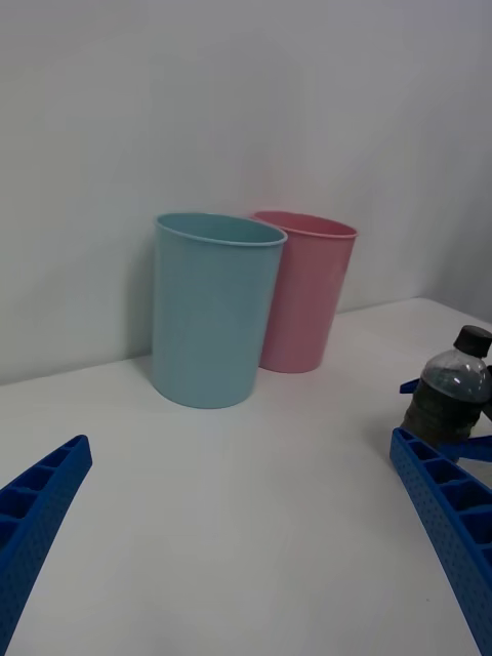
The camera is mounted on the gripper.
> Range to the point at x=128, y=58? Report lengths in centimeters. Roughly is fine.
41 cm
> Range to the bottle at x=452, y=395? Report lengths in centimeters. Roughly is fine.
41 cm
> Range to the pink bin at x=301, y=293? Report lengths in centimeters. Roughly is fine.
55 cm
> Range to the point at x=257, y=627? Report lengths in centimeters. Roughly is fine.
28 cm
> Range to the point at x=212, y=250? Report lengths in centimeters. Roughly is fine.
40 cm
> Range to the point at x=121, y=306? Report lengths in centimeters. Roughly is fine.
53 cm
